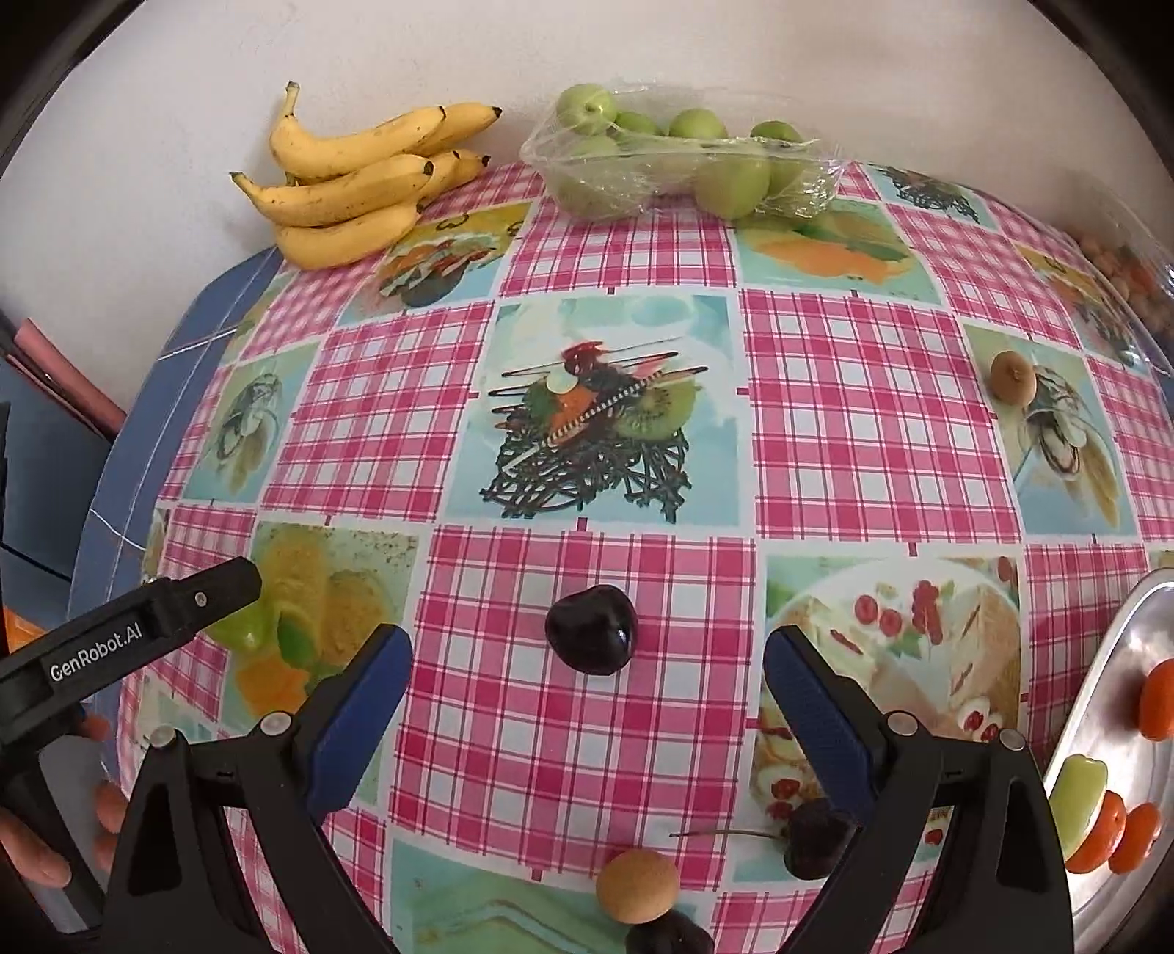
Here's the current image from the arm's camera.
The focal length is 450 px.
* **gripper opening for the small glossy dark plum-like fruit at (x=593, y=624):** 3 centimeters
* **measured depth of the green apple at (x=695, y=124):** 21 centimeters
* **spatial distance the green apple at (x=695, y=124) to the small glossy dark plum-like fruit at (x=593, y=624):** 31 centimeters
